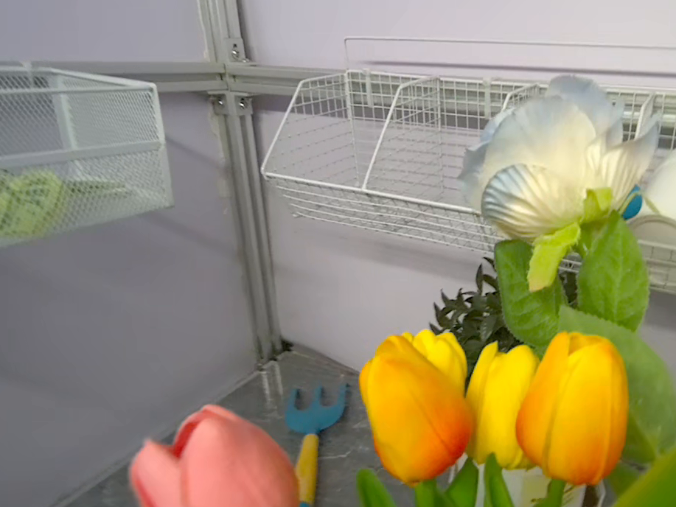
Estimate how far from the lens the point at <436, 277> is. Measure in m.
0.615m.

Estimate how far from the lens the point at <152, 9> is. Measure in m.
0.667m.

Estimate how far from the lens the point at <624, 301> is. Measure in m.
0.167m.

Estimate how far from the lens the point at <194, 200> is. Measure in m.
0.729m.

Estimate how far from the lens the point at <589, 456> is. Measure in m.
0.131m.

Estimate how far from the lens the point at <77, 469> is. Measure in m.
0.662m.

